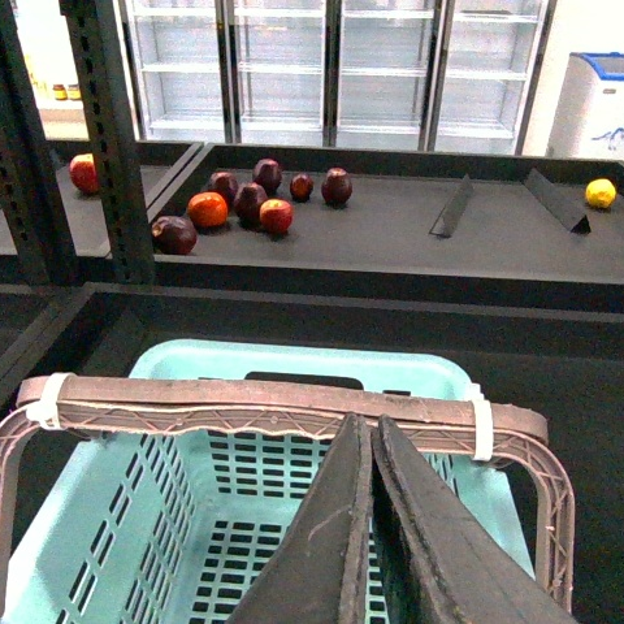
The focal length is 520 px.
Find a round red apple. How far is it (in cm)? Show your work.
Location: (274, 213)
Edge pixels: (276, 199), (276, 233)
Apparent size = 233 - 199 = 34 px
True size ≈ 7.5 cm
Depth = focal length * true size / apparent size = 520 * 7.5 / 34 = 114.7 cm
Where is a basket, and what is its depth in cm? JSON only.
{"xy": [154, 529], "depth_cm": 43.2}
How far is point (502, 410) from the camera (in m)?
0.245
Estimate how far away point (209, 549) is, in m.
0.503
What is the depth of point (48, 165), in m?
0.774
